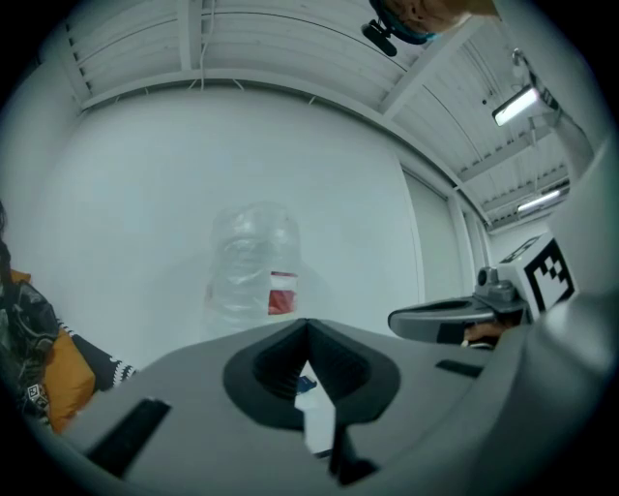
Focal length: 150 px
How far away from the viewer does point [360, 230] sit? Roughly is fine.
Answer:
The distance from the camera to point [360, 230] is 79 centimetres.
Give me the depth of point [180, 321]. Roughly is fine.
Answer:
The camera sees point [180, 321] at a depth of 43 centimetres.
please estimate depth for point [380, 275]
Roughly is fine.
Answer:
The distance from the camera to point [380, 275] is 77 centimetres.
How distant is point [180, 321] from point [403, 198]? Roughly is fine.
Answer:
The direct distance between point [403, 198] and point [180, 321] works out to 159 centimetres.
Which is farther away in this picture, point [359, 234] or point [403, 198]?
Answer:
Checking point [359, 234] against point [403, 198], the farther from the camera turns out to be point [403, 198].
